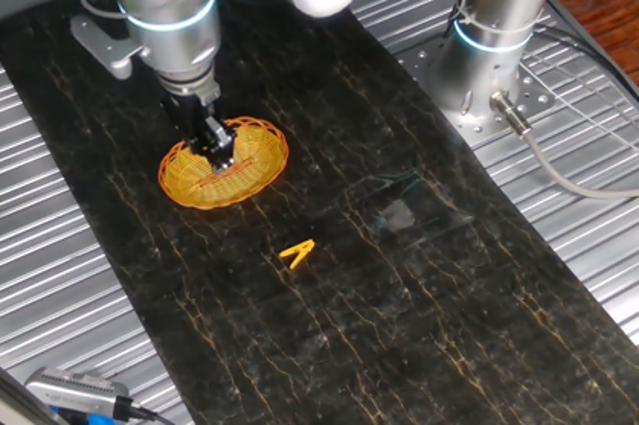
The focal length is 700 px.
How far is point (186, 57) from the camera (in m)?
0.76
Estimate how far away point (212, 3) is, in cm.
75.7
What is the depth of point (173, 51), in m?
0.74
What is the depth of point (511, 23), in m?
1.03
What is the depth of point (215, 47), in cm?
78.2
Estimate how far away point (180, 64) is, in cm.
76.4
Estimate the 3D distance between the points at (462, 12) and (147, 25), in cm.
54.1
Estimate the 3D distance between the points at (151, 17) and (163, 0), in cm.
2.8
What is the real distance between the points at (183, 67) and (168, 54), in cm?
2.7
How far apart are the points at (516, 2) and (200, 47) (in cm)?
48.4
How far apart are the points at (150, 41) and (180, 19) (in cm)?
4.9
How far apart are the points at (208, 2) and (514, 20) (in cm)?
50.5
